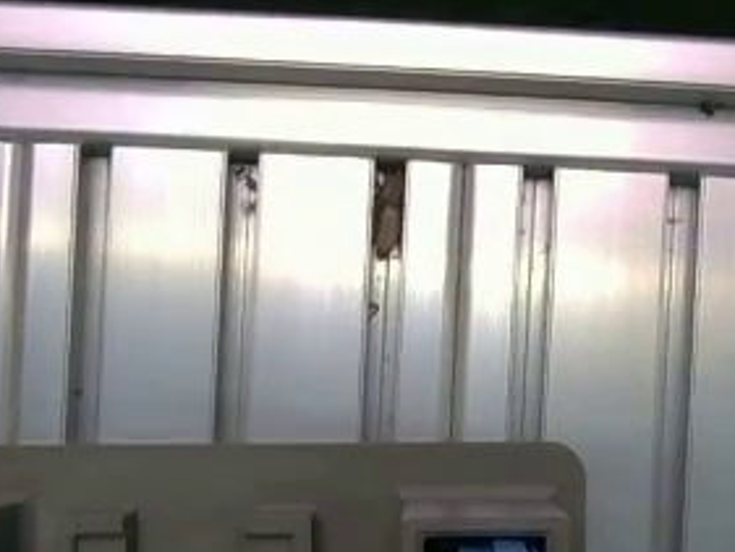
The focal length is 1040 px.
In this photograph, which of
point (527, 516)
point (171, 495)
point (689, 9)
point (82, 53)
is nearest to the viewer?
point (527, 516)

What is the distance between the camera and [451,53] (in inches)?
11.26

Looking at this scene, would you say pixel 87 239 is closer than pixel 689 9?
Yes

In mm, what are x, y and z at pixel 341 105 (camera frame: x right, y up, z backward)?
(-7, 46, -290)

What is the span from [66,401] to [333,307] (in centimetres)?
7.6

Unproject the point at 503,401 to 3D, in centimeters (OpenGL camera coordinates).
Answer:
(3.7, -3.4, -27.8)

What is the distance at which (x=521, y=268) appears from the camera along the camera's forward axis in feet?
0.931

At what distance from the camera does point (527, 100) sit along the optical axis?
11.32 inches

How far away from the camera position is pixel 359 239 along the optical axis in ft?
0.936

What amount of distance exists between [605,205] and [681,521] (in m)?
0.089

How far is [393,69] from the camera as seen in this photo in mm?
287

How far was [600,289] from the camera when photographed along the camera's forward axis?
27.9cm

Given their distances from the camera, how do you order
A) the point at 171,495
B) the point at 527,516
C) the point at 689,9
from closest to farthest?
1. the point at 527,516
2. the point at 171,495
3. the point at 689,9

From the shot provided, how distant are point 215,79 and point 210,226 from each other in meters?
0.040

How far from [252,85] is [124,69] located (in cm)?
3.5

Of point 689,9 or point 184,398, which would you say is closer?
point 184,398

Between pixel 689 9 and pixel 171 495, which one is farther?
pixel 689 9

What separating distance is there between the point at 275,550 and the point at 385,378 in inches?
2.17

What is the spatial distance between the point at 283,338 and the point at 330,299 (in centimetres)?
1.7

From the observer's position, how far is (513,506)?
0.245m

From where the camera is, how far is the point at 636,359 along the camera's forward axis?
0.908 ft

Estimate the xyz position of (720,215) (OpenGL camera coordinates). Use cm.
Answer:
(9.7, 1.6, -28.0)

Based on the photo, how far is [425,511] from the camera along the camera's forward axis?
23.9 cm
